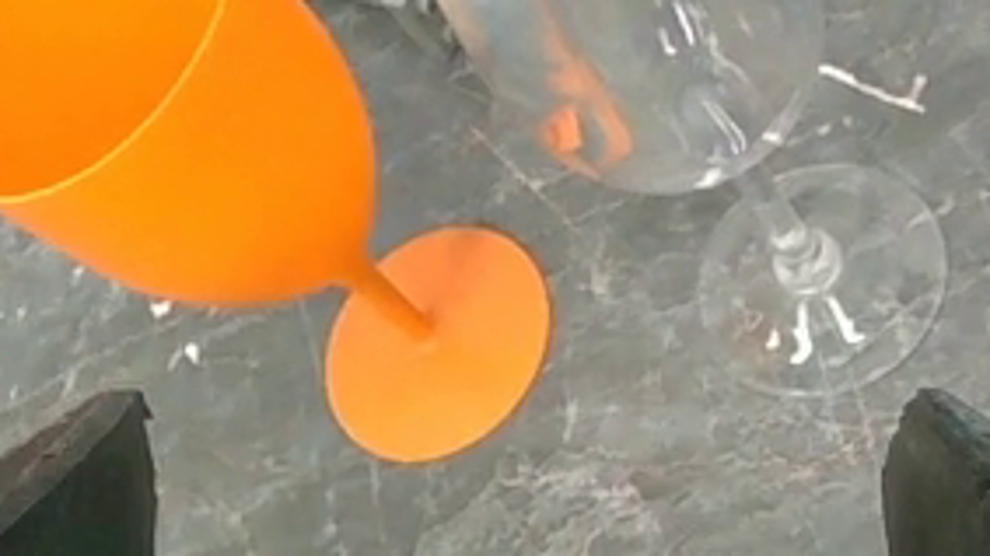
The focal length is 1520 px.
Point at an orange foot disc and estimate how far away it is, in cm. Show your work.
Position in the image: (425, 393)
Opposite edges: (358, 439), (523, 250)
Size in the image = sqrt((523 - 358)^2 + (439 - 250)^2) = 251 px
True size ≈ 7.4 cm
Distance = focal length * true size / size in the image = 1520 * 7.4 / 251 = 44.8 cm
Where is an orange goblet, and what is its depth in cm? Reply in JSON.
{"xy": [82, 78], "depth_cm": 35.9}
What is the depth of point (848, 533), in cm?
36.9
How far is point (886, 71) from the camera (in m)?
0.42
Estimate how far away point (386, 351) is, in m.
0.45
